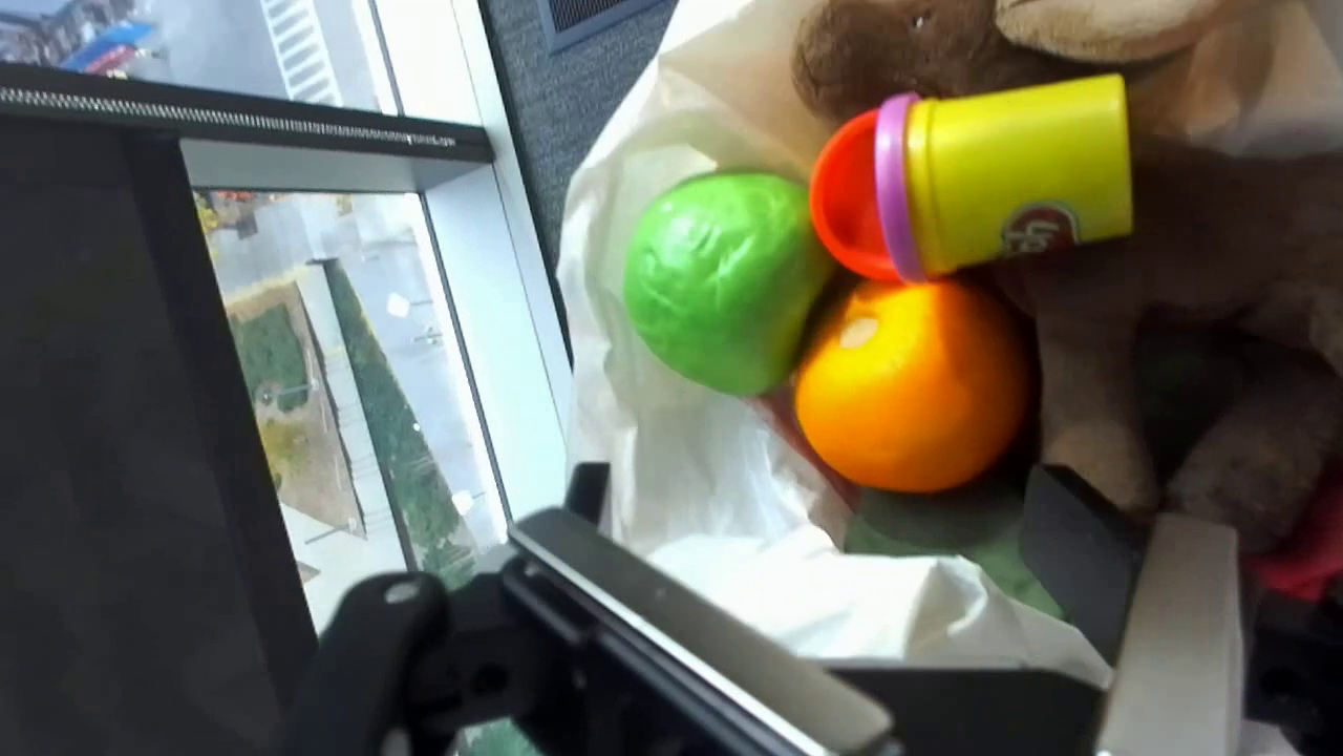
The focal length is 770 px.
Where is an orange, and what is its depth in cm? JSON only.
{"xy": [914, 389], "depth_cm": 23.4}
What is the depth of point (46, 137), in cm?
71.9
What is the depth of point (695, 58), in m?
0.247
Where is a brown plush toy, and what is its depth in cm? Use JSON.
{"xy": [1207, 232], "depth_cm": 20.2}
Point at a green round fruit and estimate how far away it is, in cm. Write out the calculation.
Position in the image: (723, 284)
Edge pixels: (681, 373), (768, 173)
Size in pixels = sqrt((768 - 681)^2 + (373 - 173)^2) = 218 px
True size: about 7.6 cm
Depth = focal length * true size / size in pixels = 770 * 7.6 / 218 = 26.8 cm
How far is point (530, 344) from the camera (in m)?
1.321
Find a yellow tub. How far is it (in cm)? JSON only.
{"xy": [1024, 173], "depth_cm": 18.7}
